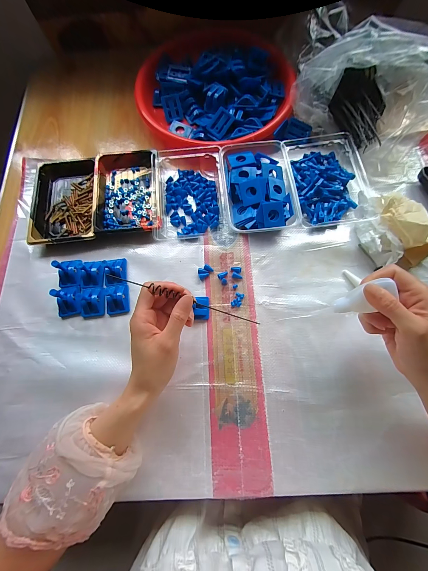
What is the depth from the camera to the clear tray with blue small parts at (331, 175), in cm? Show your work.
Opposite edges: (314, 136), (336, 225)
Physical size across the view ≈ 15.5 cm
Apparent size = √((336 − 314)² + (225 − 136)²) = 92 px
Focal length ≈ 240 px
Depth = focal length × physical size / apparent size = 240 × 15.5 / 92 = 40.4 cm
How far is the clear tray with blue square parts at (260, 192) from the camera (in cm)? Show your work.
Opposite edges: (253, 143), (266, 230)
Physical size across the view ≈ 14.6 cm
Apparent size = √((266 − 253)² + (230 − 143)²) = 88 px
Depth = focal length × physical size / apparent size = 240 × 14.6 / 88 = 39.8 cm
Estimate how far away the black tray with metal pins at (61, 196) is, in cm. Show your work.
Opposite edges: (61, 161), (61, 242)
Physical size across the view ≈ 13.9 cm
Apparent size = 242 − 161 = 81 px
Depth = focal length × physical size / apparent size = 240 × 13.9 / 81 = 41.2 cm
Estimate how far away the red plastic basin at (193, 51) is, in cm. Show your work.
Opposite edges: (134, 87), (293, 87)
Physical size across the view ≈ 31.0 cm
Apparent size = 293 − 134 = 159 px
Depth = focal length × physical size / apparent size = 240 × 31.0 / 159 = 46.8 cm
